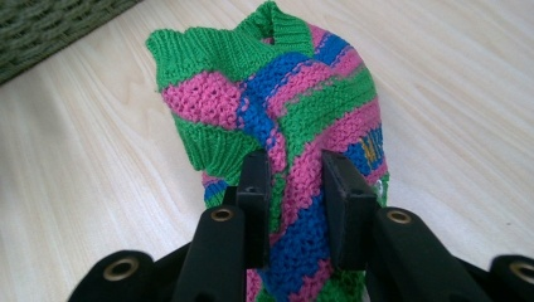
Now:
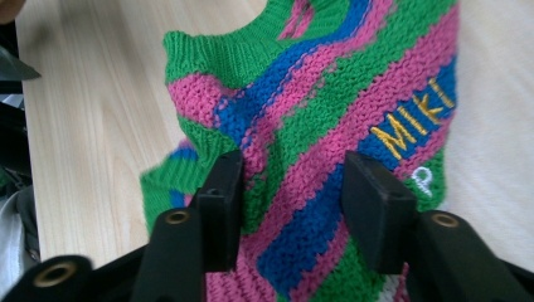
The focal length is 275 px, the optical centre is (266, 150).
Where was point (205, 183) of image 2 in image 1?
on the gripper
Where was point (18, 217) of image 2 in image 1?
out of view
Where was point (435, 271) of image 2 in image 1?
on the gripper
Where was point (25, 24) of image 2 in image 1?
out of view
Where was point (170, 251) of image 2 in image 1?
on the gripper
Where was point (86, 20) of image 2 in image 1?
out of view
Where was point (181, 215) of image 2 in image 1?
on the gripper
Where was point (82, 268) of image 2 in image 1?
on the gripper
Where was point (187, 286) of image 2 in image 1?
on the gripper
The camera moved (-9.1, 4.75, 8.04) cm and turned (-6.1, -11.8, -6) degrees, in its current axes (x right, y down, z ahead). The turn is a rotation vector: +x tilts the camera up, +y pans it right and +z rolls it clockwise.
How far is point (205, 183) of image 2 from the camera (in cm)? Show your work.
In image 1: it moves with the camera, so can't triangulate
Estimated depth ≈ 7.6 cm
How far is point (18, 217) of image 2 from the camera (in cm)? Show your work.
In image 1: out of view, so can't triangulate
Estimated depth ≈ 29.7 cm
